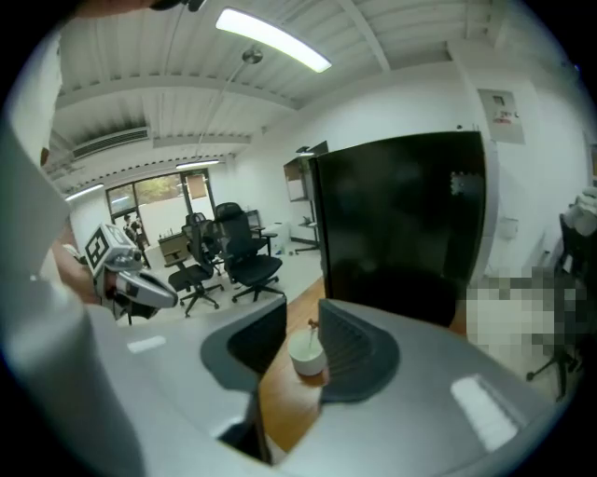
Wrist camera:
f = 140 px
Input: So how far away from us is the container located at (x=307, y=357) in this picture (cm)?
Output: 23.2 cm
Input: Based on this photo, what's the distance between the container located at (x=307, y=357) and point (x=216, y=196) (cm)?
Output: 547.3 cm
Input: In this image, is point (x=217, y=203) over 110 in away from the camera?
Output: yes
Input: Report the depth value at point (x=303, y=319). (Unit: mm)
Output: 433 mm
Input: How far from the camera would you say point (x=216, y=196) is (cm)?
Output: 449.6 cm
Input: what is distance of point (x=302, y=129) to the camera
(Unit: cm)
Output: 222.6 cm
